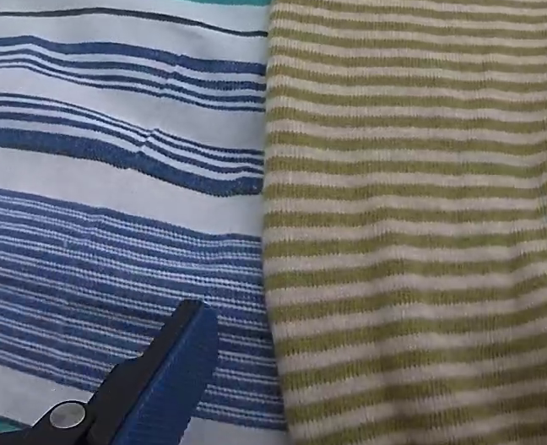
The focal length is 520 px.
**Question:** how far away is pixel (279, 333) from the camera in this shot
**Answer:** Roughly 12.4 centimetres from the viewpoint.

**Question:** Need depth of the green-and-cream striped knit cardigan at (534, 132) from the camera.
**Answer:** Looks like 13.9 centimetres.

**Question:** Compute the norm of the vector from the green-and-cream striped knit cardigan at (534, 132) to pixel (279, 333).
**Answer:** approx 9.4 centimetres

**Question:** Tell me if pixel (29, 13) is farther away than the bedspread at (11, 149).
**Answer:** Yes.

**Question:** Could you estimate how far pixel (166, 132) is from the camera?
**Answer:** Depth: 15.1 centimetres.

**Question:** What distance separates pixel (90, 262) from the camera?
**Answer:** About 13.7 centimetres.

